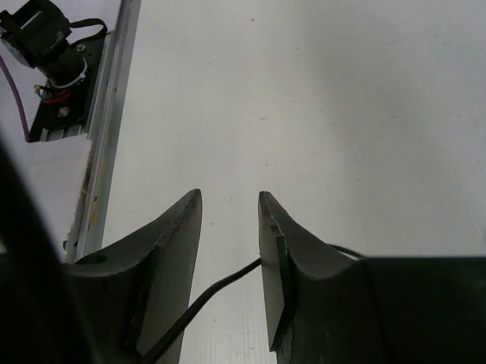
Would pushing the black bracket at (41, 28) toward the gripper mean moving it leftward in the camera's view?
No.
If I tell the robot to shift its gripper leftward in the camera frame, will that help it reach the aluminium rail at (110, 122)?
Yes.
